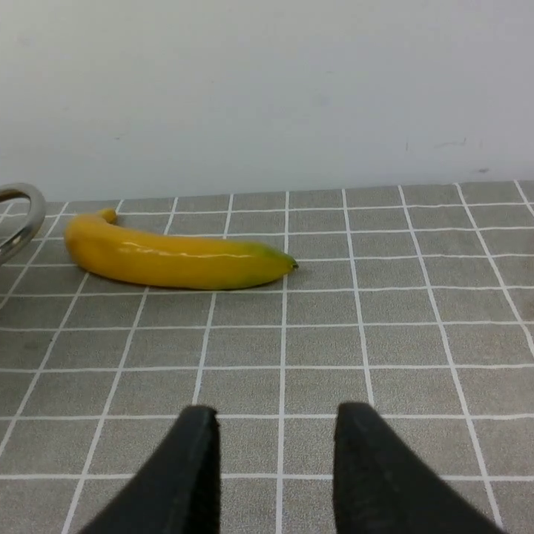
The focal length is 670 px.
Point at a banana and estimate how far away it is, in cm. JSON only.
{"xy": [134, 256], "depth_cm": 45.5}
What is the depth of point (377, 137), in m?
0.562
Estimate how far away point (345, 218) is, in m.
0.546
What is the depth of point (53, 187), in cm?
60.3
